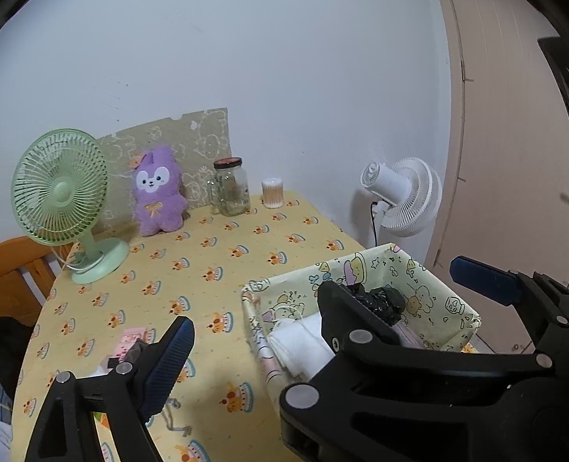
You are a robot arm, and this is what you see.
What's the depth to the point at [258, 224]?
56.2cm.
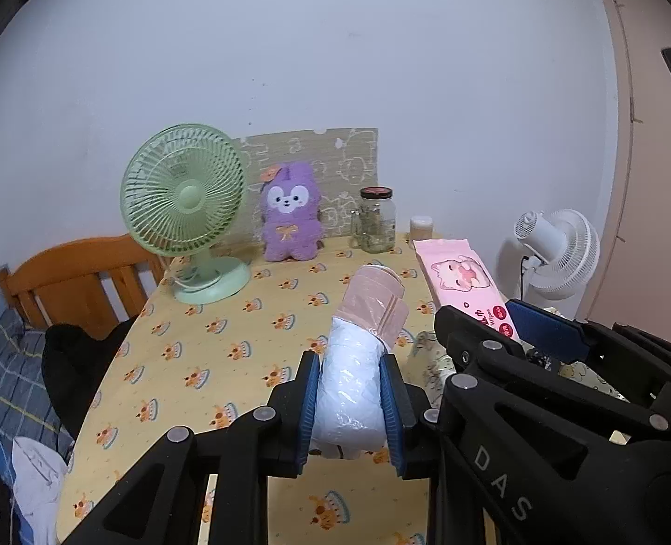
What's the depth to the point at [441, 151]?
68.1cm.
